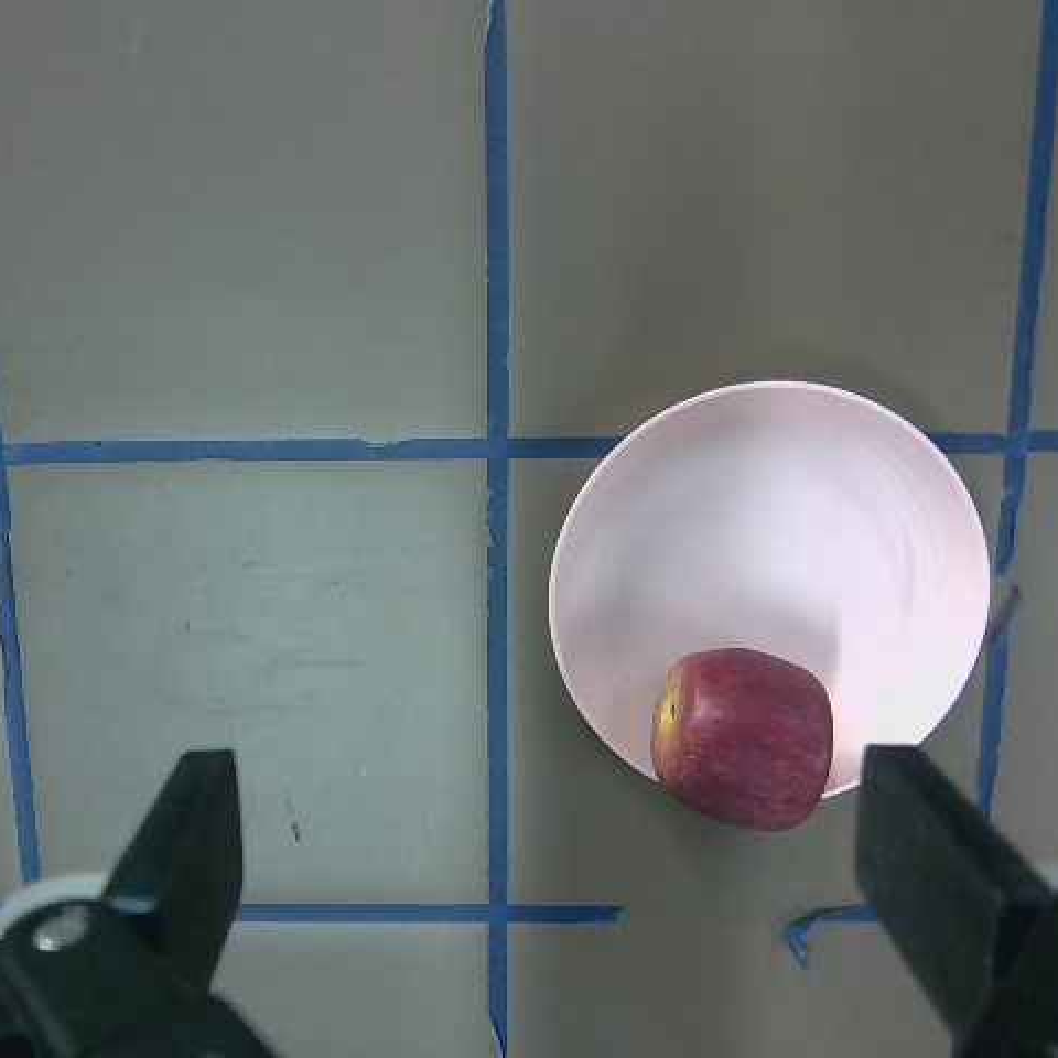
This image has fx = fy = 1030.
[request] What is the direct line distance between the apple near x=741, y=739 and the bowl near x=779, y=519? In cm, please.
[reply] They're about 11.1 centimetres apart.
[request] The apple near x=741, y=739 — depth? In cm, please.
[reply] Approximately 42.3 centimetres.
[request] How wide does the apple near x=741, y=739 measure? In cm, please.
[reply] Best guess: 7.5 centimetres.
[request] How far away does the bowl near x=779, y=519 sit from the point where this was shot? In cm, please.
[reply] It's roughly 47.8 centimetres from the lens.
